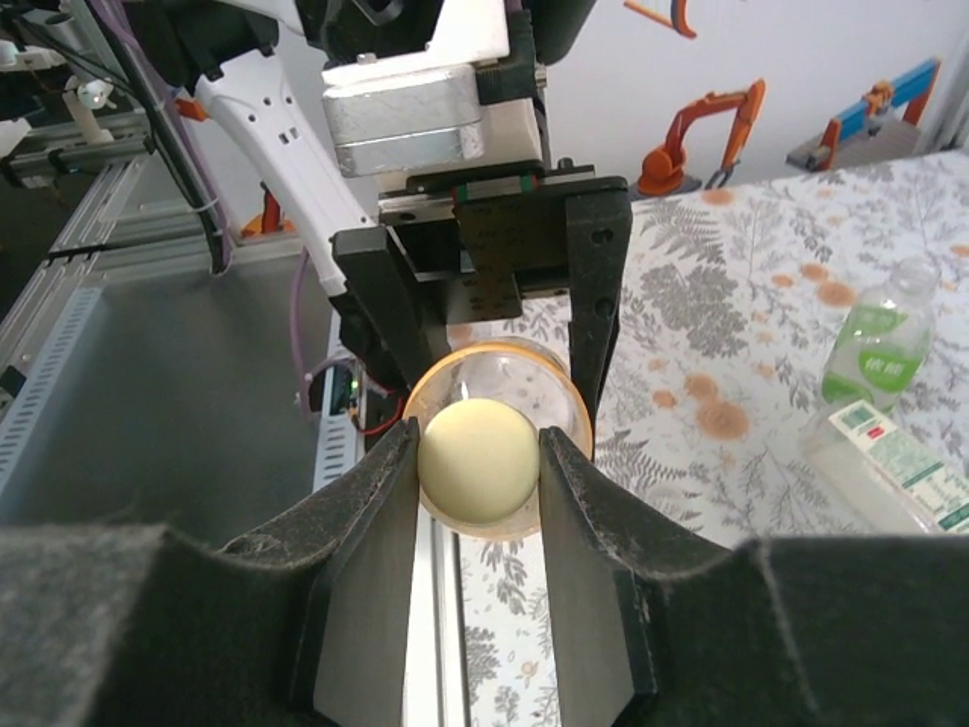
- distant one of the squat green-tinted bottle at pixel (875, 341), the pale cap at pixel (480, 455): squat green-tinted bottle
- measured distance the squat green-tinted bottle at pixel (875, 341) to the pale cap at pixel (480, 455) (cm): 45.0
